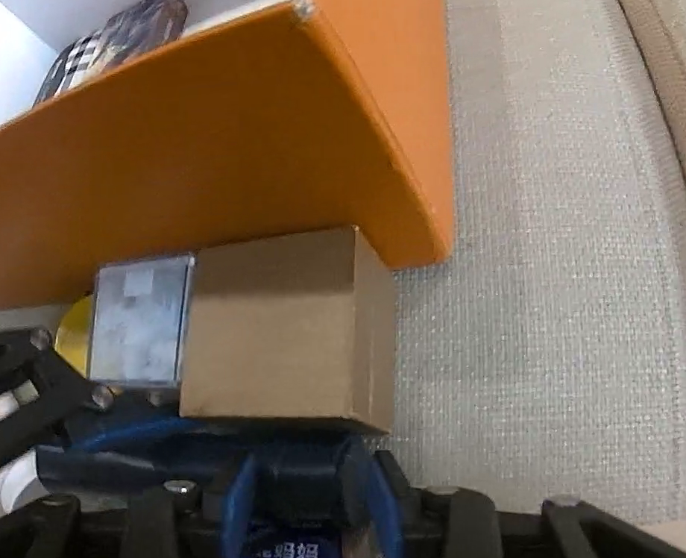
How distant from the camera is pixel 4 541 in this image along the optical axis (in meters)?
0.066

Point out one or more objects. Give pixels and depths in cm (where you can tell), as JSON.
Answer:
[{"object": "patterned pack", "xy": [119, 38], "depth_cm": 30.8}, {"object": "brown carton", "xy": [284, 335], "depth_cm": 15.7}, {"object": "clear case", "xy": [144, 322]}]

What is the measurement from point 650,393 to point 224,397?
131 millimetres

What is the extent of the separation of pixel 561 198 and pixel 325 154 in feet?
0.328

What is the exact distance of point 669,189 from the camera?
17.4 centimetres

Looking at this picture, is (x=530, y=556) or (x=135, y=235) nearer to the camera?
(x=530, y=556)

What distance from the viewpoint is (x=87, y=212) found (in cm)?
17.0

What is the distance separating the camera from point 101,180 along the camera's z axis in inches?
5.93

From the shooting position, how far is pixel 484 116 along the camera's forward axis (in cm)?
21.6

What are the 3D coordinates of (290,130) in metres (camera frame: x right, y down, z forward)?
(-0.012, -0.035, 0.127)

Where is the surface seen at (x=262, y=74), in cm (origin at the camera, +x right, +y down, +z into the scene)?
(-1.6, -4.3, 11.0)

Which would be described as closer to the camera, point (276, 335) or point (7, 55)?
point (276, 335)

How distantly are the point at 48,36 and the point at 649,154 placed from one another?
0.386m

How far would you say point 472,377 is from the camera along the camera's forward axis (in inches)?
7.00

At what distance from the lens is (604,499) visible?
14.6 centimetres

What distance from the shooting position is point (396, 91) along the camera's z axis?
142mm

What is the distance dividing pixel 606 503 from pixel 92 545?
0.463ft

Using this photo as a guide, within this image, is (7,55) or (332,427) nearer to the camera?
(332,427)
